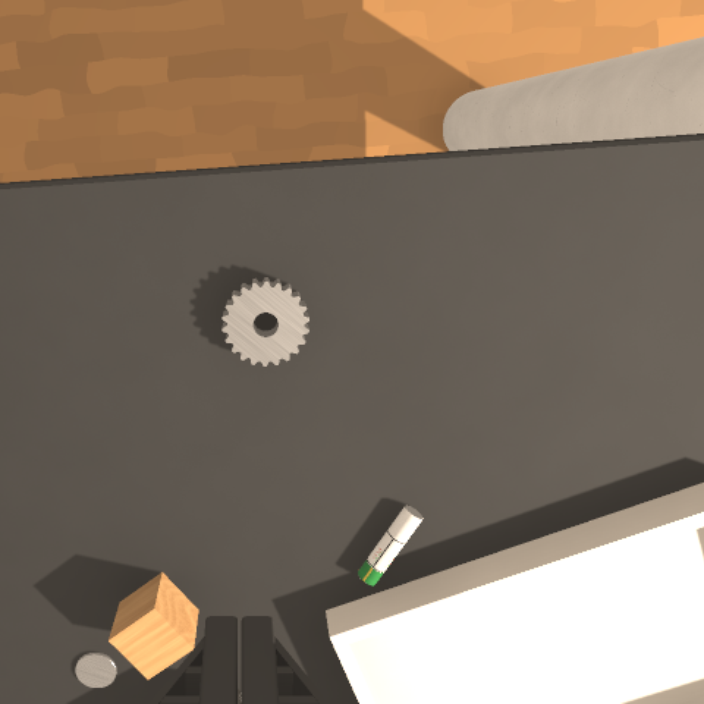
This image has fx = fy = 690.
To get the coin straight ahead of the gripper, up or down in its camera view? Down.
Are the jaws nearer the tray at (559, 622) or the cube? The cube.
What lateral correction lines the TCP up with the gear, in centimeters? Right 1.5 centimeters.
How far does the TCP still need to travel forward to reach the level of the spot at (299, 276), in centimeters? 19.2 centimeters.
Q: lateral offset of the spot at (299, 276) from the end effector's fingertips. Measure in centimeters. Right 2.7 centimeters.
